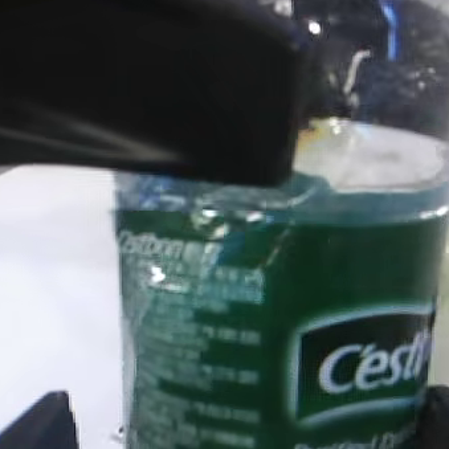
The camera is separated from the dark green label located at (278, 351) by 0.10 m.
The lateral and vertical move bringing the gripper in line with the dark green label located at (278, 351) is 0.01 m to the right and 0.02 m up.
